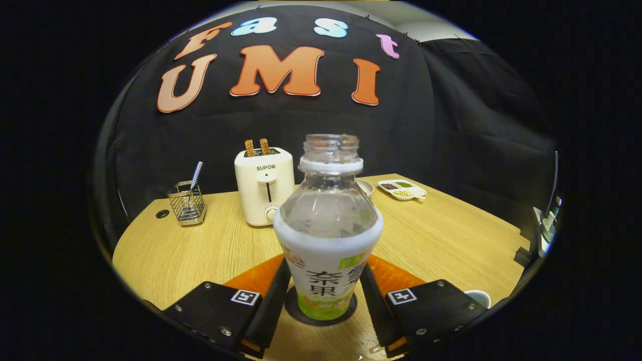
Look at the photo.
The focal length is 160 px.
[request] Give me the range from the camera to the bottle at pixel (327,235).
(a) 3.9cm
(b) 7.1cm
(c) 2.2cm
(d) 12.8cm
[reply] (b)
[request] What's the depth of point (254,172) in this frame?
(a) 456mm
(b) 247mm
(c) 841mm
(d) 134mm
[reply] (b)
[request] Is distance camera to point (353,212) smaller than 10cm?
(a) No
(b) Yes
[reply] (b)
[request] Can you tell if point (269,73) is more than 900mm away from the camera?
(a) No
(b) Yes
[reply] (a)
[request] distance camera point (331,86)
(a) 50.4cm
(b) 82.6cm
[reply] (a)
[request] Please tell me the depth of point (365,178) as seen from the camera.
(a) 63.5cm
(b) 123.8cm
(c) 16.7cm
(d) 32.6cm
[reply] (a)
